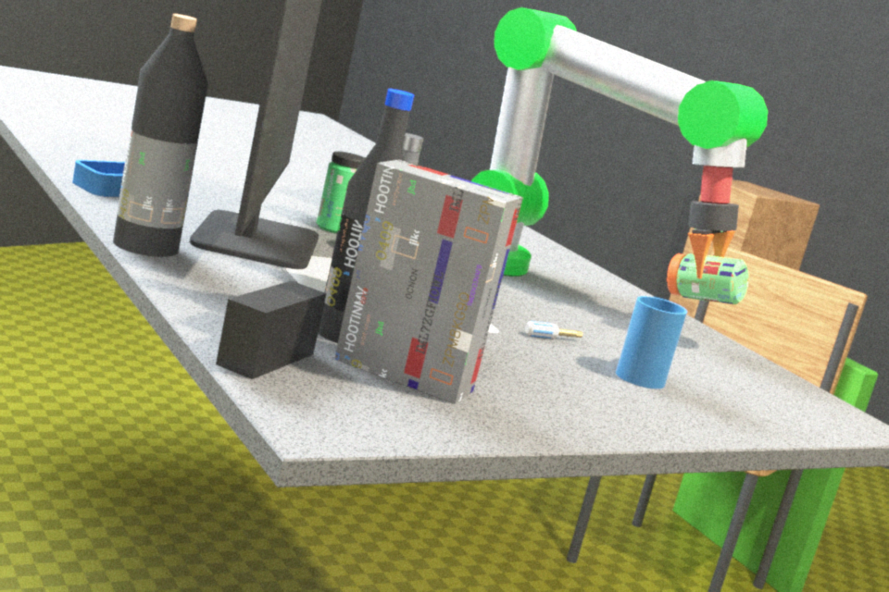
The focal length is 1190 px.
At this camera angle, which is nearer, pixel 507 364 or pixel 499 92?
pixel 507 364

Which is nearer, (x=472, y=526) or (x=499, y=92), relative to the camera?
(x=472, y=526)

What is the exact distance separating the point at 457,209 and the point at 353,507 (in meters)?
1.978

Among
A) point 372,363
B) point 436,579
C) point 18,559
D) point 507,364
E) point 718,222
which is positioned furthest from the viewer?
point 436,579

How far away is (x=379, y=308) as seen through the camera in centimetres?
131.8

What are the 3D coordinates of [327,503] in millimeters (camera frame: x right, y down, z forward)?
(-306, 543, 3100)

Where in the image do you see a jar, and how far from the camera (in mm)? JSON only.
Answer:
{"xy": [713, 281], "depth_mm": 1701}

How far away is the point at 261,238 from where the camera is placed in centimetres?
174.4

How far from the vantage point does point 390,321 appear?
1315mm

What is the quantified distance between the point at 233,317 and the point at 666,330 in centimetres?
56.5

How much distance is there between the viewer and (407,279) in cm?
129.8

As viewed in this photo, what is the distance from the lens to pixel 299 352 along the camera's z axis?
1316 millimetres

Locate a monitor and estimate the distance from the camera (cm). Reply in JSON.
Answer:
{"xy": [270, 152], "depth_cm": 162.5}

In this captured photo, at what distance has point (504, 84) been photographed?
5233 millimetres

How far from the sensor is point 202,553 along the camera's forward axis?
8.920ft

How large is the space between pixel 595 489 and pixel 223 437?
1.056 metres

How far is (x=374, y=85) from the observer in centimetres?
565.3

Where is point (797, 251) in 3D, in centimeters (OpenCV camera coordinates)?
(134.0, -17.0, 450.3)

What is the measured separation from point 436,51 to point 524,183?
3658 millimetres
